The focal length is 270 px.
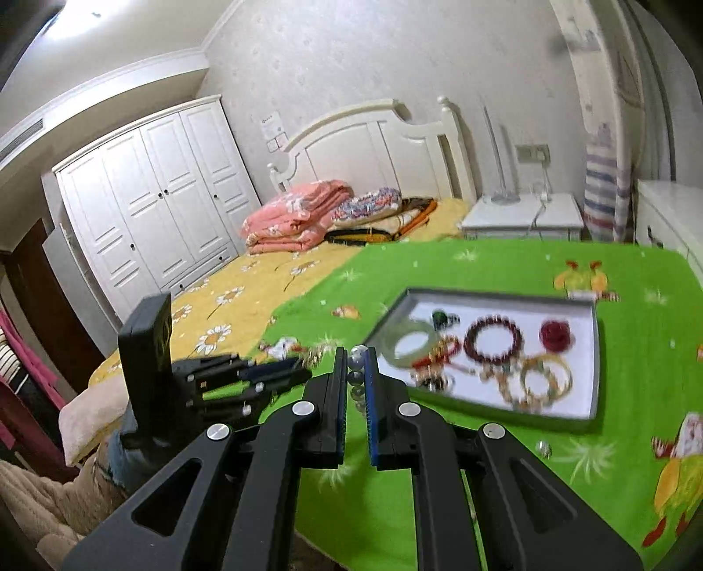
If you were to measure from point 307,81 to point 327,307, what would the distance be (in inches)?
67.74

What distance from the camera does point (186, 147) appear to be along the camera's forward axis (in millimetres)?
1829

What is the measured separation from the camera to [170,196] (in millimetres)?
1815

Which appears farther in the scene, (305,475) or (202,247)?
(202,247)

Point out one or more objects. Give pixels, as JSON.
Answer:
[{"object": "pearl necklace", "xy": [357, 378]}]

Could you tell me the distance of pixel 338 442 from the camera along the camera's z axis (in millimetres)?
69

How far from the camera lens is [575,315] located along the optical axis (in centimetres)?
26.5

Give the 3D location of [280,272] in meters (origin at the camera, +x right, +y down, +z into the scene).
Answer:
(-0.370, -0.094, 1.342)

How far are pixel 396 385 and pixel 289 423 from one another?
0.143ft

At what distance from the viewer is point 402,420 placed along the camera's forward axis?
0.076 metres

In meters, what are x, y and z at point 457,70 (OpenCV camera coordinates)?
(0.510, -1.079, 0.927)

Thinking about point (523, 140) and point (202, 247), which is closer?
point (523, 140)

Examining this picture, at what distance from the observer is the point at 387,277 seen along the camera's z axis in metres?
0.552

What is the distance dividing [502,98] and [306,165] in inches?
55.36

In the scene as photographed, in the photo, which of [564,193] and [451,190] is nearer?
[564,193]

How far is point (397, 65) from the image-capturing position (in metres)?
1.072

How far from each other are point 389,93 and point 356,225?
0.814 meters

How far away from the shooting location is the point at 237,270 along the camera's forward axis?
165.9cm
